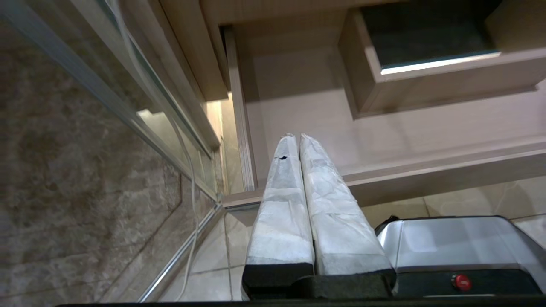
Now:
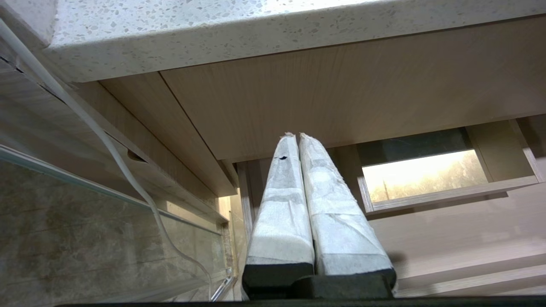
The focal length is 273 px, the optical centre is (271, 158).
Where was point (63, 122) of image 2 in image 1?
out of view
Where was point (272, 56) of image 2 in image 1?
out of view
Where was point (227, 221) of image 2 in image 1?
[218, 145]
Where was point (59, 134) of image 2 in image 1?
out of view
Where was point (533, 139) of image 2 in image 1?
out of view
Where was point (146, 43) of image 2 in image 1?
out of view
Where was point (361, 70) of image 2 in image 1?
out of view
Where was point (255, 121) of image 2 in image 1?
out of view
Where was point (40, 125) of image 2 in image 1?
out of view
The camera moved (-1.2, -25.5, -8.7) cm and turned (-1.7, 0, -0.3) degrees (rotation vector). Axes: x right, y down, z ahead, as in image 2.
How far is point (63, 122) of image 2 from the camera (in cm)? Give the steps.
Match in image 1: out of view, so can't triangulate
Estimated depth ≈ 23.0 cm
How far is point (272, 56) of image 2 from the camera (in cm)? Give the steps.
Match in image 1: out of view, so can't triangulate
Estimated depth ≈ 25.3 cm
